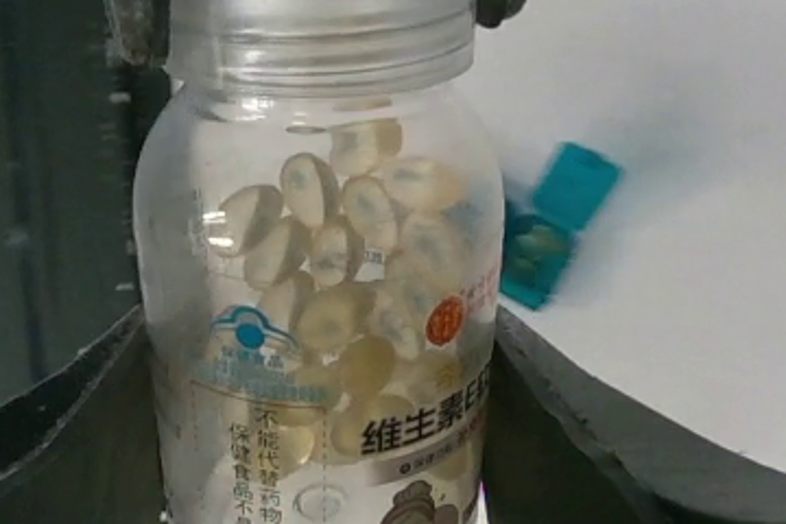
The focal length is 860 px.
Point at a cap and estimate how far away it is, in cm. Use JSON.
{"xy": [302, 12], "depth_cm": 8.9}
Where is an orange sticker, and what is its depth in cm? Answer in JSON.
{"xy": [446, 319], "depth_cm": 10.7}
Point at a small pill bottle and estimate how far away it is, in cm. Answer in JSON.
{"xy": [319, 182], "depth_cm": 9.6}
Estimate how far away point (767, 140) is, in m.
0.39
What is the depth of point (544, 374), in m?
0.11
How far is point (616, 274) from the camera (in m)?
0.40
